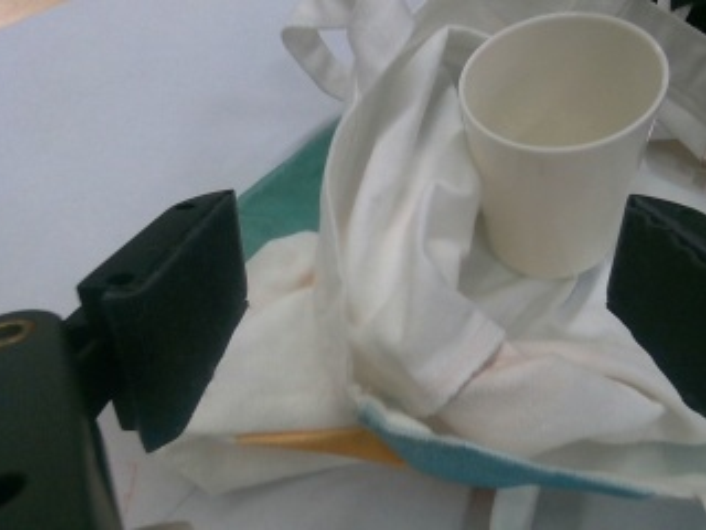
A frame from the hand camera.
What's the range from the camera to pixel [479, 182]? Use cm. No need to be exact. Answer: 20 cm
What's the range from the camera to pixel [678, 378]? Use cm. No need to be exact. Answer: 8 cm
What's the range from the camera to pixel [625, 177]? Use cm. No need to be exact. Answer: 19 cm
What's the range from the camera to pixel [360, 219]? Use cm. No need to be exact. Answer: 18 cm
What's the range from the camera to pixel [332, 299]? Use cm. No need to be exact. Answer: 16 cm
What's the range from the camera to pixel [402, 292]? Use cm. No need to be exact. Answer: 15 cm
